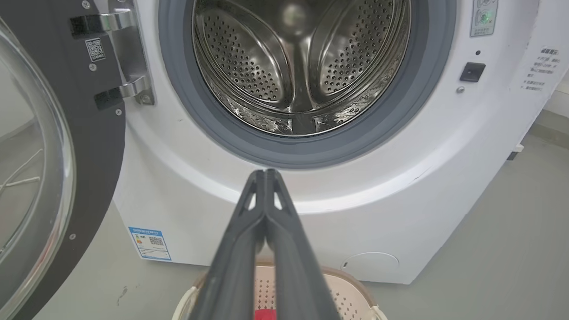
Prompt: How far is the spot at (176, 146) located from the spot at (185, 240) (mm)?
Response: 211 mm

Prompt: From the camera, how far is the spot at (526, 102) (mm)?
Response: 301 mm

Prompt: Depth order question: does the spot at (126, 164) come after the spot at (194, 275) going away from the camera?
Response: No

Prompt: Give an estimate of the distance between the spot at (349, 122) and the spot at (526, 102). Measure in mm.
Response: 213 mm

